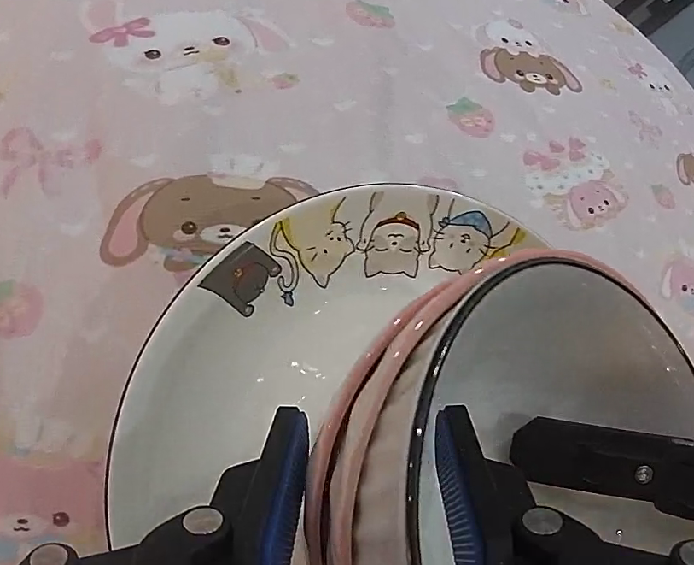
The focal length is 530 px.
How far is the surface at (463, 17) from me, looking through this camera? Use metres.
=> 0.305 metres
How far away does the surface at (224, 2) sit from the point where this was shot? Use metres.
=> 0.236 metres
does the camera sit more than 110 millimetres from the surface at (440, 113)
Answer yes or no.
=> yes
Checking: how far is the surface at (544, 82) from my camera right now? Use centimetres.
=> 31.7 centimetres
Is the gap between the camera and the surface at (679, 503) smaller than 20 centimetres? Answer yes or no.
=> yes
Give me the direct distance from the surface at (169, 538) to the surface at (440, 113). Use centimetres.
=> 24.6 centimetres
